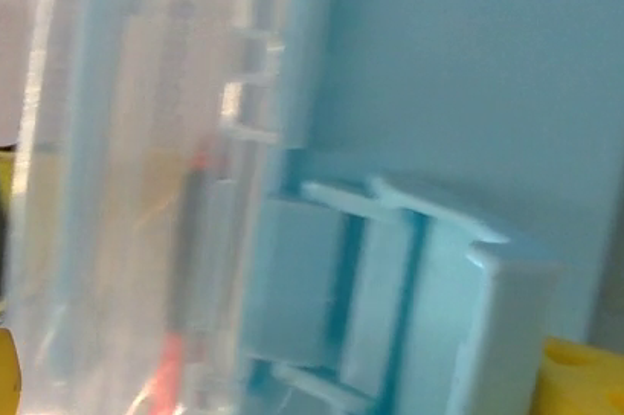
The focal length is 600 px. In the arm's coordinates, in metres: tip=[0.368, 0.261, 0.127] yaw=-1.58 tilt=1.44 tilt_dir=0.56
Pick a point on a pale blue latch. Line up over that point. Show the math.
Pale blue latch: at (397, 312)
Spot straight below the gripper: (318, 361)
Gap right in the picture ≈ 0.014 m
Gap up in the picture ≈ 0.005 m
Picture right, in the arm's axes = (cos(yaw), sin(yaw)) = (cos(-1.58), sin(-1.58)) = (-0.009, -1.000)
Picture up, in the arm's axes = (-sin(yaw), cos(yaw)) = (1.000, -0.009)
Move = gap right × picture right + gap up × picture up = 0.014 × (-0.009, -1.000) + 0.005 × (1.000, -0.009) = (0.005, -0.014) m
New position = tip + move = (0.368, 0.261) + (0.005, -0.014) = (0.373, 0.247) m
Distance to move = √(0.005² + (-0.014)²) = 0.015 m
Lined up before the move (within 0.02 m)? 0.015 < 0.02, so yes
